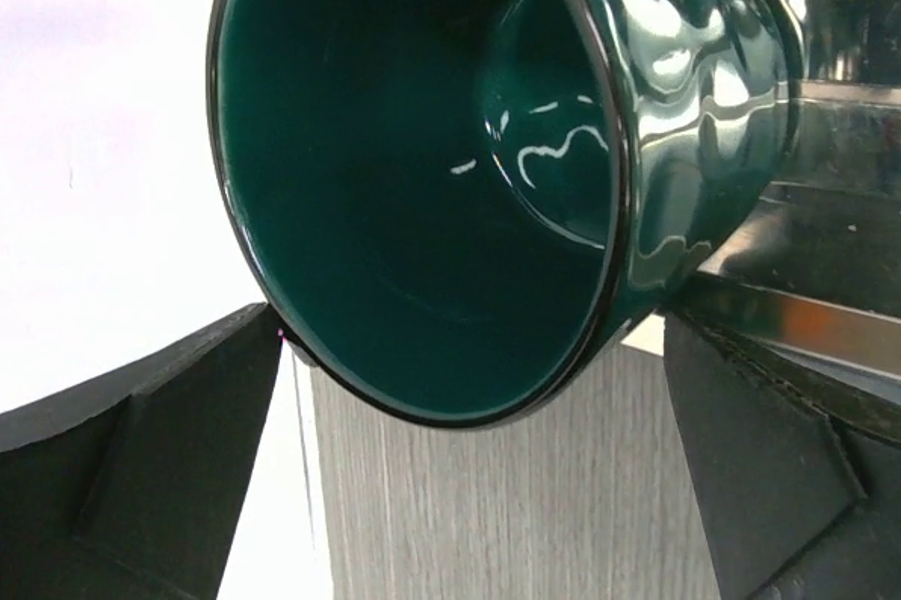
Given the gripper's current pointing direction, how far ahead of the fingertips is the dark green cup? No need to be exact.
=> 2 inches
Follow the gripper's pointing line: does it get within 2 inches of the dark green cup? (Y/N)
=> Y
